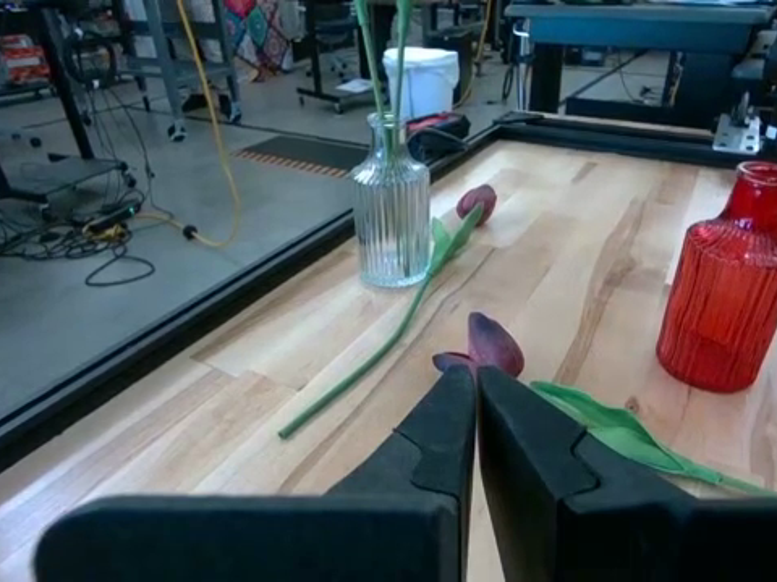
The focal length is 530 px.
Prompt: To centre the red vase, which direction would be productive to pan, left or right?
Response: right

Prompt: To push the red vase away from the gripper, which side of it should your hand go on, right or left, as seen from the camera?
Response: left

